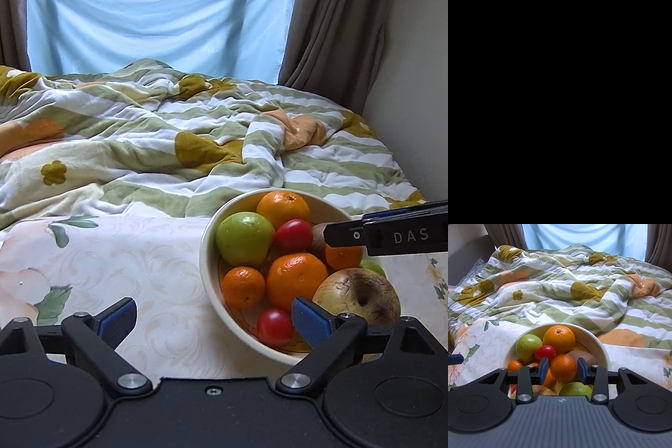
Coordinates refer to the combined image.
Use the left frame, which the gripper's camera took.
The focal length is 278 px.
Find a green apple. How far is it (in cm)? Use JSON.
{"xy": [244, 237], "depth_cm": 23.4}
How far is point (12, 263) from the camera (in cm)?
23.6
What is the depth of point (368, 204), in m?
0.567
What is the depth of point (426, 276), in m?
0.291
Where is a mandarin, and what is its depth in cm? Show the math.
Pixel: (242, 287)
Edges: (221, 292), (265, 282)
Apparent size = √((265 − 221)² + (292 − 282)²) = 45 px
Physical size ≈ 3.7 cm
Depth = focal length × physical size / apparent size = 278 × 3.7 / 45 = 22.9 cm
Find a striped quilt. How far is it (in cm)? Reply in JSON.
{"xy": [147, 142], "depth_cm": 61.6}
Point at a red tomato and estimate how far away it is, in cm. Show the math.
Pixel: (294, 234)
Edges: (290, 220), (295, 252)
Apparent size = √((295 − 290)² + (252 − 220)²) = 32 px
Physical size ≈ 2.8 cm
Depth = focal length × physical size / apparent size = 278 × 2.8 / 32 = 24.3 cm
